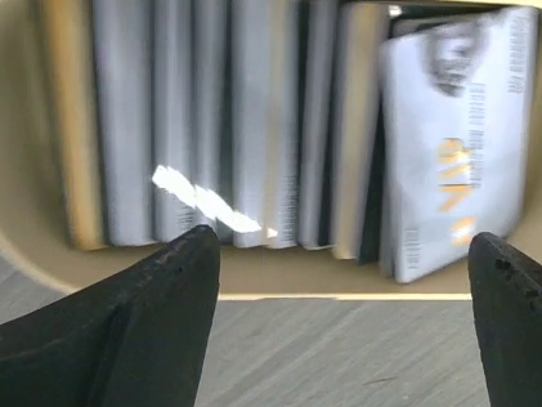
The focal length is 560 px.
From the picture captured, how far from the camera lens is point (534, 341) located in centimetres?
8.9

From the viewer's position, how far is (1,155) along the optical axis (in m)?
0.178

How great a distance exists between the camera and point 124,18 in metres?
0.161

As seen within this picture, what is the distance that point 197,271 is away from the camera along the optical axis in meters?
0.132

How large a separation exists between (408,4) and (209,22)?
57 mm

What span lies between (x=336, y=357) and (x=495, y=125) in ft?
0.455

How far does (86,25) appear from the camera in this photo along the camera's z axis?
0.536ft

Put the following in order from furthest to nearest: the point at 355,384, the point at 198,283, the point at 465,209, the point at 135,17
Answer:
the point at 355,384, the point at 465,209, the point at 135,17, the point at 198,283

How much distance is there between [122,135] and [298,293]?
0.251 ft

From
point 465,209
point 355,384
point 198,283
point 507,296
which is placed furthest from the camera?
point 355,384

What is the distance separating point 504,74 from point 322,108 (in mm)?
56

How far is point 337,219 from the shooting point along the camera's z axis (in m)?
0.186

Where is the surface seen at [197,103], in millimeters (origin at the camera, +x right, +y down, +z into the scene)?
(-22, -31, 173)

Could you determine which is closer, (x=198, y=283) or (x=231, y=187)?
(x=198, y=283)

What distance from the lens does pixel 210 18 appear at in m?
0.159

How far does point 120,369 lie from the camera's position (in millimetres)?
90

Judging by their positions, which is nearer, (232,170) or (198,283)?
(198,283)

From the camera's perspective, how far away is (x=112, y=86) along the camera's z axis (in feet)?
0.559

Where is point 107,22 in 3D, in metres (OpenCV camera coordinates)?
(-0.045, -0.051, 0.161)

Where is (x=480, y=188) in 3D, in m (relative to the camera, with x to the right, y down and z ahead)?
(0.070, -0.005, 0.177)

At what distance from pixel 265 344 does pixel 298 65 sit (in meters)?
0.137

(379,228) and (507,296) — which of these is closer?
(507,296)

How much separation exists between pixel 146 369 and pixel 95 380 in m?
0.019
